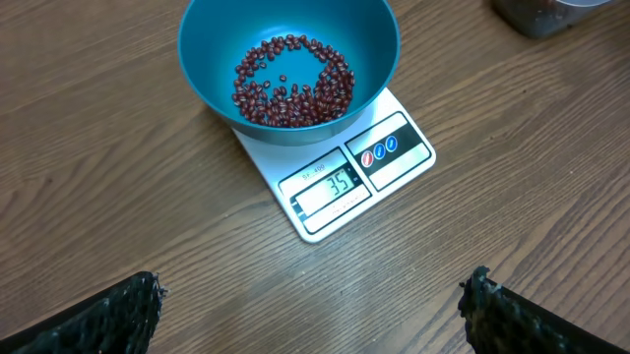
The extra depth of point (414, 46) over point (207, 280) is 0.093 meters.
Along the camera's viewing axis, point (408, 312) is 0.274 meters out.
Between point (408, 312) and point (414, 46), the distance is 0.288 meters.
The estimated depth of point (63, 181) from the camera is 0.304 meters.
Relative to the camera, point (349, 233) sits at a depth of 0.295 meters.
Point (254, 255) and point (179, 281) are 0.068 meters apart.
